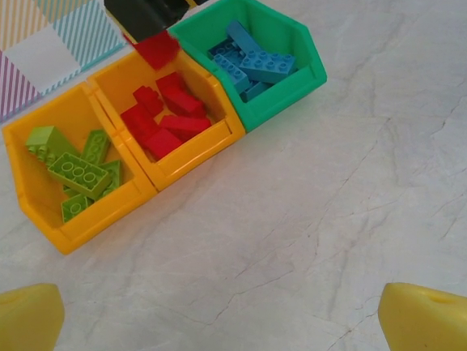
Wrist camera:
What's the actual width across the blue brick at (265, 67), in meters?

0.036 m

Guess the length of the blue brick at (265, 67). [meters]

0.065 m

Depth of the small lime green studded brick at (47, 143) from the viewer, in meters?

0.379 m

